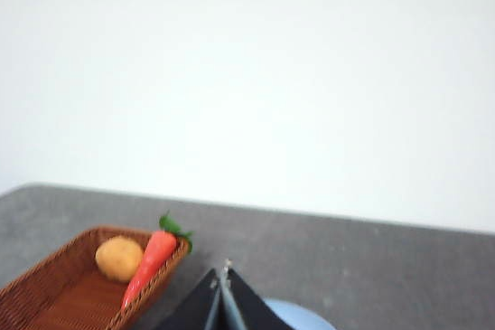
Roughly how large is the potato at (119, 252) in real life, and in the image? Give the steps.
Physical size: about 6.4 cm
Edges: (108, 278), (126, 238)
Size in the image = sqrt((126 - 108)^2 + (278 - 238)^2) = 44 px
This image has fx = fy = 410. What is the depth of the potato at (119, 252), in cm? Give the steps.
Distance from the camera = focal length * physical size / size in the image = 410 * 6.4 / 44 = 59.6 cm
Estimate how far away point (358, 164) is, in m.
0.742
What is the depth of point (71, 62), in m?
0.863
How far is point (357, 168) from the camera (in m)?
0.746
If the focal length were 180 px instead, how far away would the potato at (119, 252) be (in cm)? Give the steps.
Distance from the camera = focal length * physical size / size in the image = 180 * 6.4 / 44 = 26.2 cm
